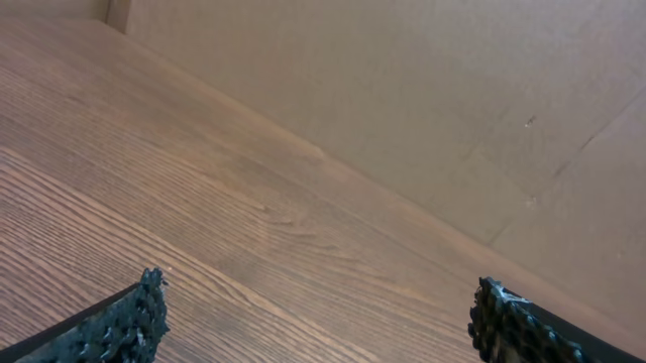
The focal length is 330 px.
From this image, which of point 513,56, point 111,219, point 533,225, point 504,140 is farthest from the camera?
point 533,225

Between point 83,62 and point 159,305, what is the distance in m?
0.527

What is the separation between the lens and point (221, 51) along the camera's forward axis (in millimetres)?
597

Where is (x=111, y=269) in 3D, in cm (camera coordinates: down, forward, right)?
(6.8, 25.1, -16.4)

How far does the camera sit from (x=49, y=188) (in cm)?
28.1

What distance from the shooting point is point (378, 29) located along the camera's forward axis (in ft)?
1.747

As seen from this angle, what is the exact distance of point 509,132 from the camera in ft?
1.822

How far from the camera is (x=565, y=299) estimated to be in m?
0.606

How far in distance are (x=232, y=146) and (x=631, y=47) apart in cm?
60.2

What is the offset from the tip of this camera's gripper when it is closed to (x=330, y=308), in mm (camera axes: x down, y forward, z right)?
(91, 229, 8)

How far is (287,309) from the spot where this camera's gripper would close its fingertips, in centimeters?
22.2

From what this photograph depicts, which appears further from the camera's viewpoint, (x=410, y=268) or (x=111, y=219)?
(x=410, y=268)

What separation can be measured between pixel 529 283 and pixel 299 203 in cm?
45.9

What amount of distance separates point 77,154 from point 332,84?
0.394 meters

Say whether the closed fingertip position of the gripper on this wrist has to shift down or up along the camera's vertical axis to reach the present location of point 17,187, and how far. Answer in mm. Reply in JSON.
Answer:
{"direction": "up", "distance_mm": 30}

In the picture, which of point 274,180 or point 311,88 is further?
point 311,88

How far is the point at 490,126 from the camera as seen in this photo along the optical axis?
1.830ft

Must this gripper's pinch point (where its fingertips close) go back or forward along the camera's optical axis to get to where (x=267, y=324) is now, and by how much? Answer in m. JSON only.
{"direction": "forward", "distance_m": 0.183}

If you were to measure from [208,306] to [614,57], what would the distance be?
639 millimetres

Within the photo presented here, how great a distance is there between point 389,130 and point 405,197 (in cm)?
13.6

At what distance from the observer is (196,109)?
0.520m

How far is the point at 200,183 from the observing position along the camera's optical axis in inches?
15.05

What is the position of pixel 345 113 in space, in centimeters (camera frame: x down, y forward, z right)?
(-12.5, 59.6, 4.0)

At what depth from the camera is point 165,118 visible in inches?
17.90

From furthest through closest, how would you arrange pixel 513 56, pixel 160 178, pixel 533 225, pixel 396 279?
1. pixel 533 225
2. pixel 513 56
3. pixel 396 279
4. pixel 160 178

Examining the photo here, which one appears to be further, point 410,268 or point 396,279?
point 410,268

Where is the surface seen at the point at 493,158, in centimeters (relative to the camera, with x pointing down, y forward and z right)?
(-4.1, 57.8, 30.0)
